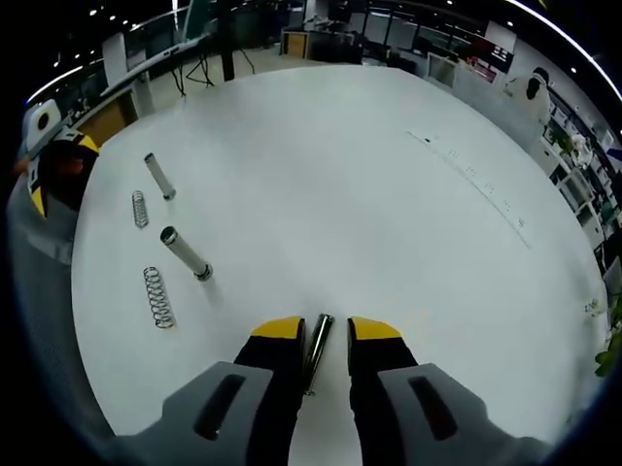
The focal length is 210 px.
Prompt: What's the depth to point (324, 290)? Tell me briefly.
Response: Approximately 149 mm.

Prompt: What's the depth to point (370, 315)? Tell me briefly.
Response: Approximately 141 mm.

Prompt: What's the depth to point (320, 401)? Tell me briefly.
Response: Approximately 103 mm.

